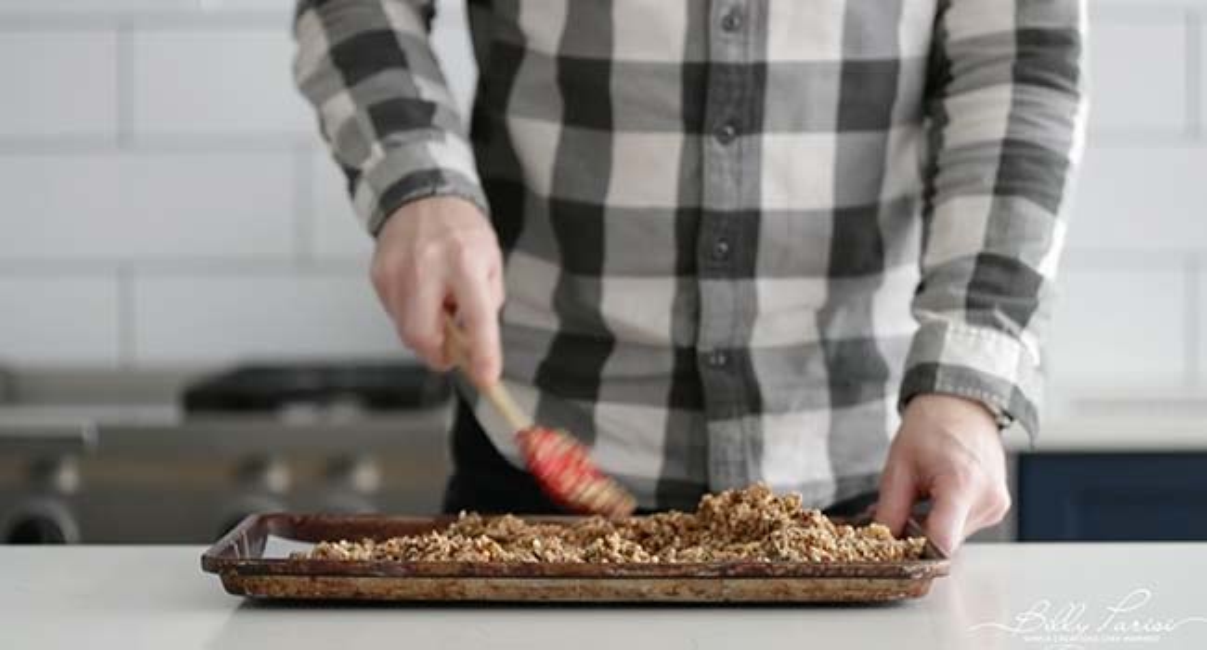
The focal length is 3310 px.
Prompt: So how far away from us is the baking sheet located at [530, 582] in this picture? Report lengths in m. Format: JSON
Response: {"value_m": 2.019}

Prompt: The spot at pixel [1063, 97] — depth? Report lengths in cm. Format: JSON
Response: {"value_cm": 249.8}

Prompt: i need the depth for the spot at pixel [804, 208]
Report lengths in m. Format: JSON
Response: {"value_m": 2.555}

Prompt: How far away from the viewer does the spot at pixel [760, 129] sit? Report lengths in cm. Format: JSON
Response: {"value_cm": 254.0}

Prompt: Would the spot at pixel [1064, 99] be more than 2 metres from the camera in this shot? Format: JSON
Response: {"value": true}

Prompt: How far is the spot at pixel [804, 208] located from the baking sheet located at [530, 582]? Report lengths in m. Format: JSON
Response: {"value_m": 0.624}

